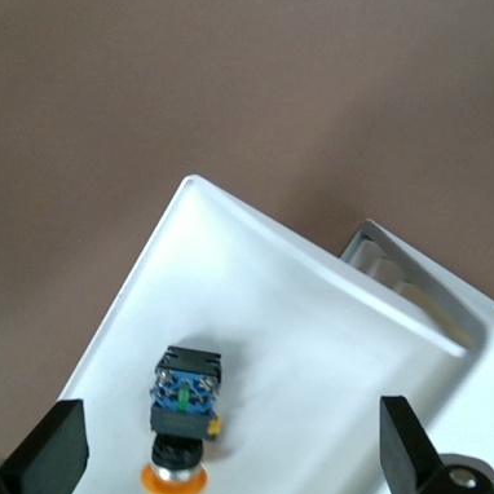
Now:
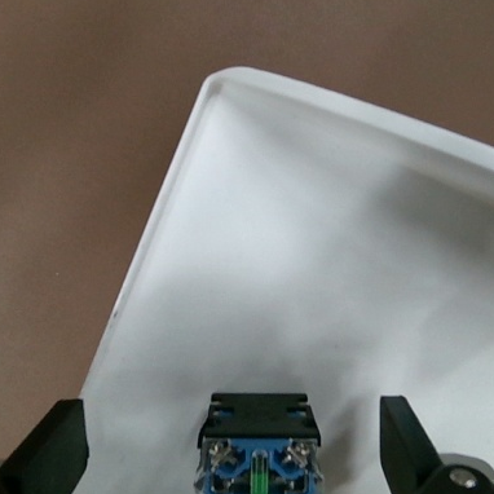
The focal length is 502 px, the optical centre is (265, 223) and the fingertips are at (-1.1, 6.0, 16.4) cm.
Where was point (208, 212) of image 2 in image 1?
[180, 245]
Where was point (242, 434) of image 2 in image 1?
[178, 369]
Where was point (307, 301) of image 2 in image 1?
[228, 305]
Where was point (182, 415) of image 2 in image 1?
[151, 353]
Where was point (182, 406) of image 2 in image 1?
[152, 349]
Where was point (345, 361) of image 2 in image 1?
[246, 339]
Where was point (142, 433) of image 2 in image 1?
[128, 361]
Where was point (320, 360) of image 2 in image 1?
[231, 337]
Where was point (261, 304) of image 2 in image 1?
[202, 299]
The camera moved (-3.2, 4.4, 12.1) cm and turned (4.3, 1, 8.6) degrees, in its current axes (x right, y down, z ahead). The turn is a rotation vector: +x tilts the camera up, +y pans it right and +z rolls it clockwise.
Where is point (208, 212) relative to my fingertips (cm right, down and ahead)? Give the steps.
Same point in image 1: (180, 245)
Lens distortion: small
Without the rotation = (180, 245) rotated by (-4.3, -1, -8.6) degrees = (177, 296)
Parallax in y = 296 − 212 = 84 px
Pixels from centre = 296 − 223 = 73 px
Depth = (focal length × move down − pixels from centre × move ahead) / parallax = (502 × 4.4 − 73 × 12.1) / 84 = (2208.8 − 883.3) / 84 = 1325.5 / 84 = 15.8 cm
Right of the camera = (x − centre x) × depth / focal length = (208 − 265) × 15.8 / 502 = -1.8 cm
Down from the camera = (y − centre y) × depth / focal length = (212 − 223) × 15.8 / 502 = -0.3 cm
Offset = (right, down, depth) − fingertips = (-1.8, -0.3, 15.8) − (-1.1, 6.0, 16.4) = (-0.7, -6.3, -0.6) cm
Between the fingers? no
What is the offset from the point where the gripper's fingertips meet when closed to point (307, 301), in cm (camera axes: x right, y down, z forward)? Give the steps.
Same point in image 1: (228, 305)
Lens distortion: small
Without the rotation = (228, 305) rotated by (-4.3, -1, -8.6) degrees = (234, 350)
Parallax in x = 234 − 307 = -73 px
Pixels from centre = 234 − 265 = -31 px
Depth = (focal length × move right − pixels from centre × move ahead) / parallax = (502 × (-3.2) − (-31) × 12.1) / (-73) = (-1606.4 − (-375.1)) / (-73) = -1231.3 / (-73) = 16.9 cm
Right of the camera = (x − centre x) × depth / focal length = (307 − 265) × 16.9 / 502 = 1.4 cm
Down from the camera = (y − centre y) × depth / focal length = (301 − 223) × 16.9 / 502 = 2.6 cm
Offset = (right, down, depth) − fingertips = (1.4, 2.6, 16.9) − (-1.1, 6.0, 16.4) = (2.5, -3.4, 0.5) cm
Between the fingers? no
